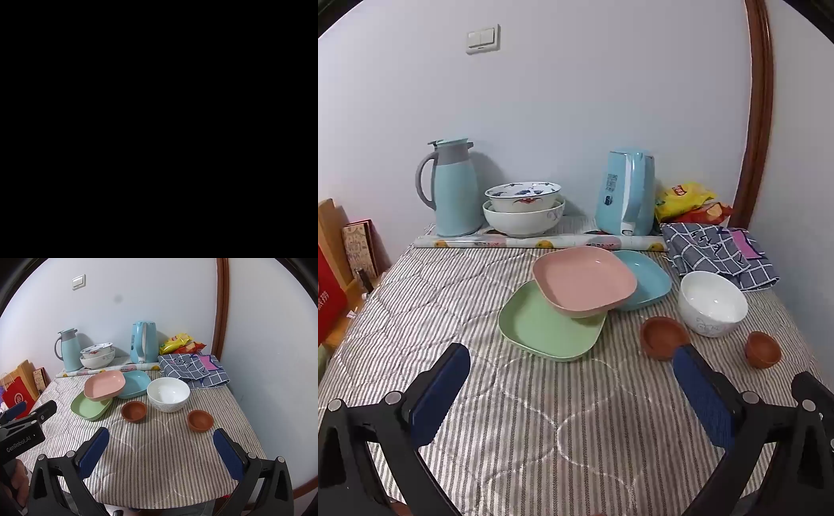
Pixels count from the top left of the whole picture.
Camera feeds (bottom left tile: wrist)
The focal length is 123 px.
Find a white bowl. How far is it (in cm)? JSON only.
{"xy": [168, 394], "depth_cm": 39.2}
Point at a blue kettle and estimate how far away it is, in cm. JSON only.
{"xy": [142, 341], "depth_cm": 45.6}
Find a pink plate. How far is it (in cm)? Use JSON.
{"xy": [104, 385], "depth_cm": 40.1}
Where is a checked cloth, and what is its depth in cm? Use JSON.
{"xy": [193, 369], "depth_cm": 48.6}
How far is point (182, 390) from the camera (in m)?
0.374
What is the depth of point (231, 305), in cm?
45.0
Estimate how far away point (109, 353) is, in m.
0.519
